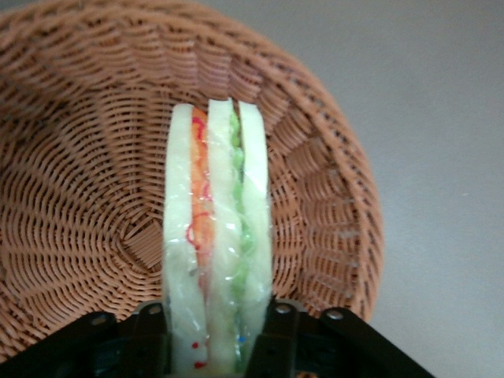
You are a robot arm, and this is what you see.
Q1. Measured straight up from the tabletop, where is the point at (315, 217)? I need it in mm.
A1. It's 28 millimetres up.

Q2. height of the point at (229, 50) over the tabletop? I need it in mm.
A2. Its height is 55 millimetres.

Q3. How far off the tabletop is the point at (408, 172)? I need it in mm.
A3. Its height is 0 millimetres.

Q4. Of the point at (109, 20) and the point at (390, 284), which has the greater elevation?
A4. It's the point at (109, 20).

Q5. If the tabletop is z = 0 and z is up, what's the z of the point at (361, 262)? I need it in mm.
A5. It's 60 millimetres up.

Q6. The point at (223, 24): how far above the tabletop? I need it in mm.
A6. Its height is 58 millimetres.

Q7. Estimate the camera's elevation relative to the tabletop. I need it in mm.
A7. It's 228 millimetres up.

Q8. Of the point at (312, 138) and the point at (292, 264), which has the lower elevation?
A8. It's the point at (292, 264).

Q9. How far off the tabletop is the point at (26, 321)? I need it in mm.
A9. It's 18 millimetres up.

